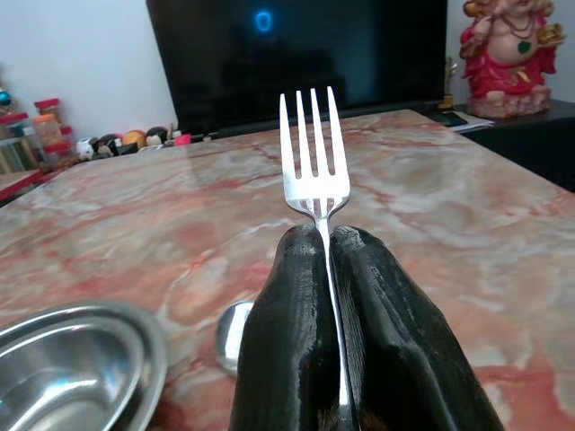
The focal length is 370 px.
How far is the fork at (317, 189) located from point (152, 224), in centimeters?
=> About 42.2 cm.
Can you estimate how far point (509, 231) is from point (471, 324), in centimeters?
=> About 14.1 cm.
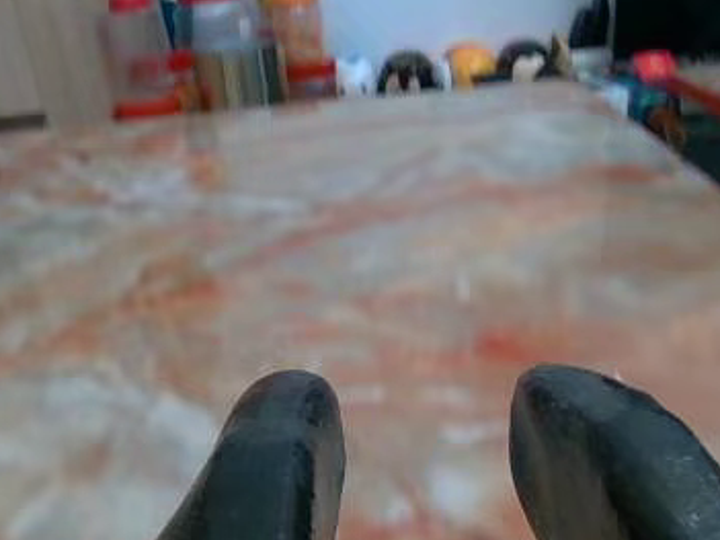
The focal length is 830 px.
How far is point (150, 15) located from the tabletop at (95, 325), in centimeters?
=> About 97.8 cm.
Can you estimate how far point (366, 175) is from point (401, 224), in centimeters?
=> About 12.4 cm.
